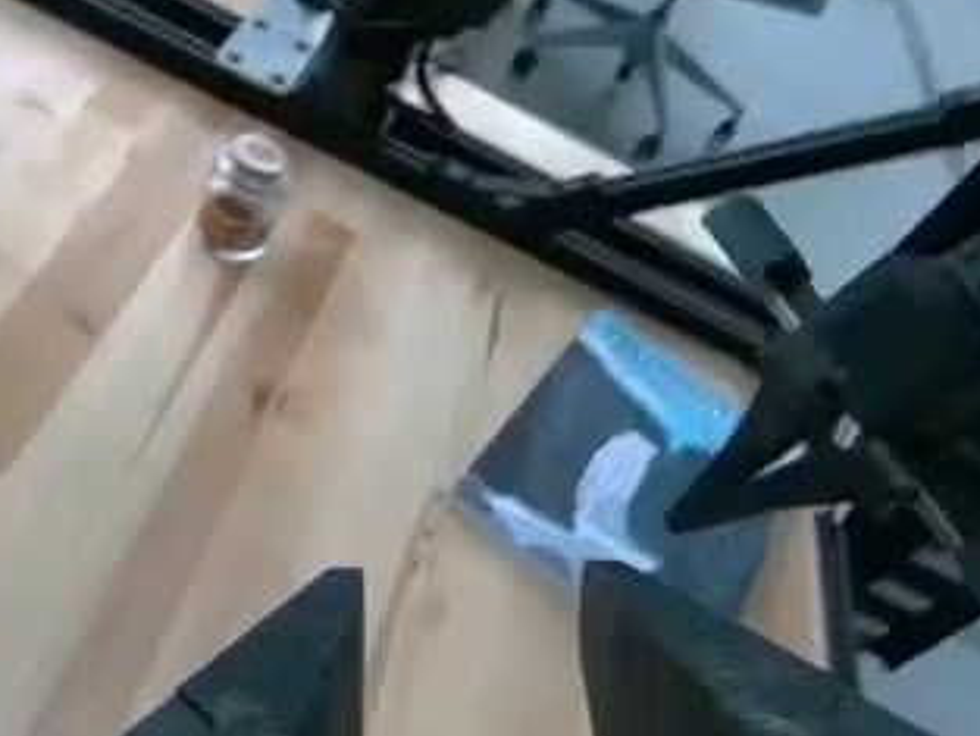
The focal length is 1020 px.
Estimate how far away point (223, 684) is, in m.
0.07
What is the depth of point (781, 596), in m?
0.55
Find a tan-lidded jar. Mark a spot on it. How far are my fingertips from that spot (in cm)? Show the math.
Where the fingertips would meet: pixel (464, 608), depth: about 11.0 cm
Tan-lidded jar: pixel (242, 208), depth: about 52.9 cm
Ahead = object depth - fingertip depth = 52.9 - 11.0 = 41.9 cm
Right of the fingertips: about -7.6 cm
Down from the fingertips: about -13.5 cm
Total distance = sqrt(ahead^2 + right^2 + down^2) = sqrt(41.9^2 + (-7.6)^2 + (-13.5)^2) = 44.7 cm
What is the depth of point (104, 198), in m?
0.54
